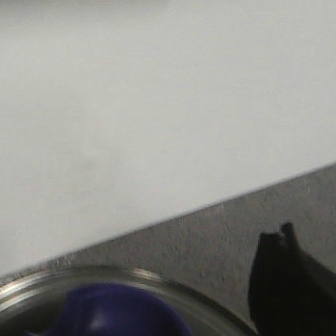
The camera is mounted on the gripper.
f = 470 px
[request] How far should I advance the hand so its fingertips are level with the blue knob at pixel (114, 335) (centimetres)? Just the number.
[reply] 3.9
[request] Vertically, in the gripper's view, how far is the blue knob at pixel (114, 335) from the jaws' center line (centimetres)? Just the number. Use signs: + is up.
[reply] -6.0
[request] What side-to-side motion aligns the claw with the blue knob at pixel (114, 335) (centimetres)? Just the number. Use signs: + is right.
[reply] 0.6
